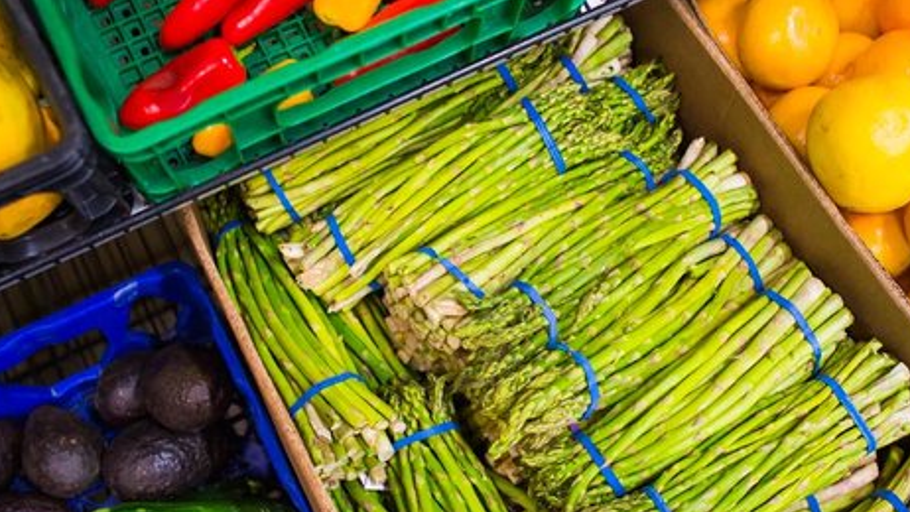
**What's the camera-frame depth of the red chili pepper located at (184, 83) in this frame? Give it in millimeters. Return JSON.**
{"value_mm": 763}

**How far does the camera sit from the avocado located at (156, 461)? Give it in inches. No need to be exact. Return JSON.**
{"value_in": 37}

